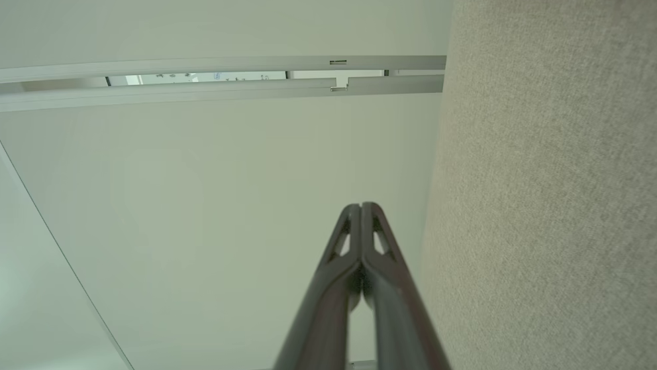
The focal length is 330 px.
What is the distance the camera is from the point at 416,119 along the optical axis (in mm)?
727

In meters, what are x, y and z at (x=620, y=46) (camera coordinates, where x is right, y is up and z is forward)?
(0.129, 0.061, 0.132)

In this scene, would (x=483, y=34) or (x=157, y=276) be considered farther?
(x=157, y=276)

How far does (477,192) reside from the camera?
0.910 feet

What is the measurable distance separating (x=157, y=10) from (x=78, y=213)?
0.534 meters

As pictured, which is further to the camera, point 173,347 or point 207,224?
point 173,347

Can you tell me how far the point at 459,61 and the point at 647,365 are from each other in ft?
0.931

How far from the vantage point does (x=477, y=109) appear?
0.272m

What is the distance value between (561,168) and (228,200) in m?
0.741

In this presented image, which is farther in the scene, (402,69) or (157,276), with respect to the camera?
(157,276)

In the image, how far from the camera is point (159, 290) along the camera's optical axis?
95.5 cm

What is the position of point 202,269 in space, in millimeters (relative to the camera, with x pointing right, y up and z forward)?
(-345, -233, 918)

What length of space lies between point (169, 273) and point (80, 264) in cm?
23.5

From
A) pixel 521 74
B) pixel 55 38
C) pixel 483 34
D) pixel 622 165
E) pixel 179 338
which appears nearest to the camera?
pixel 622 165

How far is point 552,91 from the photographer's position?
17.7 centimetres

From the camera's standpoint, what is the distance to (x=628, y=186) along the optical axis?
132 mm

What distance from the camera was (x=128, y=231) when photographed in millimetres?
848

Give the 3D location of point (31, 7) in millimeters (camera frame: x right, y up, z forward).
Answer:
(-542, 323, 599)

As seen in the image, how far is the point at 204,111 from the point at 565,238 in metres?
0.682

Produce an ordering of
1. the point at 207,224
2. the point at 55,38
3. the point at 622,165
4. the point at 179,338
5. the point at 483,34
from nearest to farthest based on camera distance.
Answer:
the point at 622,165
the point at 483,34
the point at 55,38
the point at 207,224
the point at 179,338

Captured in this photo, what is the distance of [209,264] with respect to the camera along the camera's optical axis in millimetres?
912

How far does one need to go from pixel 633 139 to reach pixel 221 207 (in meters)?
0.801

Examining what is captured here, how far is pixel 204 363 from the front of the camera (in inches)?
44.69
